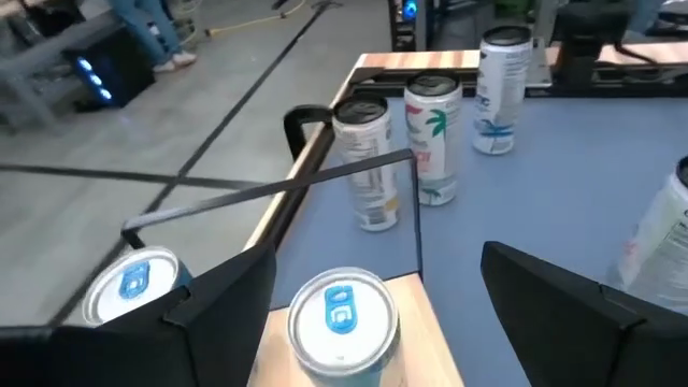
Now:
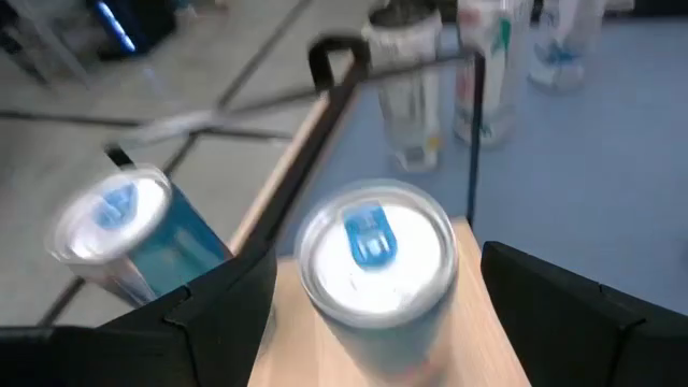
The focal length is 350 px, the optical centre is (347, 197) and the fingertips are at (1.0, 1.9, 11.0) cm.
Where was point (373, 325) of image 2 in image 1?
[336, 374]
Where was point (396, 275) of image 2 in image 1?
[355, 337]
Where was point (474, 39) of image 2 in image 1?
[418, 126]
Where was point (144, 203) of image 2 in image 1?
[157, 278]
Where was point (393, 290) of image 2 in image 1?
[352, 348]
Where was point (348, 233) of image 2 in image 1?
[323, 305]
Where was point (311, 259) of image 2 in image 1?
[292, 324]
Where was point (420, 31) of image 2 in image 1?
[374, 123]
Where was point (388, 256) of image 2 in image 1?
[351, 323]
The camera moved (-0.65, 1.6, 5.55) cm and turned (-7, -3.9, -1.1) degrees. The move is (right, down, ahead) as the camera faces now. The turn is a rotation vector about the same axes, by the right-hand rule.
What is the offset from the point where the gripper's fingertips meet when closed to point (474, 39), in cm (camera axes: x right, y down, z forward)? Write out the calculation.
Same point in image 1: (418, 126)
Lens distortion: small
Corrected for the turn = (418, 126) rotated by (7, 3.9, 1.1) degrees = (448, 80)
Parallax in y = 80 - 39 = 41 px
Pixels from centre = 80 - 197 = -117 px
Depth = (focal length * move down - pixels from centre * move ahead) / parallax = (350 * 1.6 - (-117) * 5.55) / 41 = (560 - (-649.35)) / 41 = 1209.35 / 41 = 29.5 cm
Right of the camera: about 10.8 cm
Down from the camera: about -13.5 cm
Offset = (right, down, depth) - fingertips = (10.8, -13.5, 29.5) - (1.0, 1.9, 11.0) = (9.8, -15.4, 18.5) cm
Between the fingers? no
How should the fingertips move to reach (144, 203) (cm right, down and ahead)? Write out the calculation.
Same point in image 1: (157, 278)
Lens distortion: small
Corrected for the turn = (157, 278) rotated by (7, 3.9, 1.1) degrees = (189, 229)
Parallax in x = 189 - 144 = 45 px
Pixels from centre = 189 - 347 = -158 px
Depth = (focal length * move right - pixels from centre * move ahead) / parallax = (350 * (-0.65) - (-158) * 5.55) / 45 = (-227.5 - (-876.9)) / 45 = 649.4 / 45 = 14.4 cm
Right of the camera = (x - centre x) * depth / focal length = (144 - 347) * 14.4 / 350 = -8.4 cm
Down from the camera = (y - centre y) * depth / focal length = (203 - 197) * 14.4 / 350 = 0.2 cm
Offset = (right, down, depth) - fingertips = (-8.4, 0.2, 14.4) - (1.0, 1.9, 11.0) = (-9.4, -1.7, 3.4) cm
Between the fingers? no
